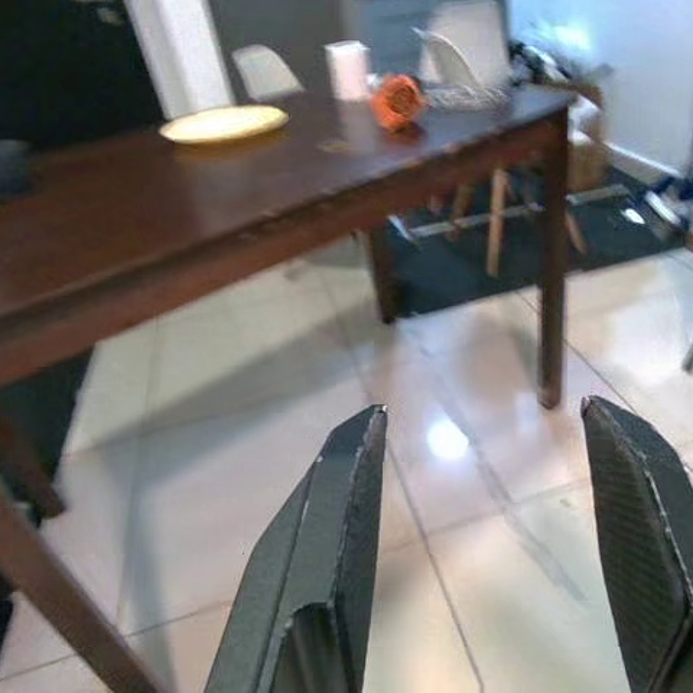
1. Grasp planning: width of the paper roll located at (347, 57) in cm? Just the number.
7.3
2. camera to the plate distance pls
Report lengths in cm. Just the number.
103.3
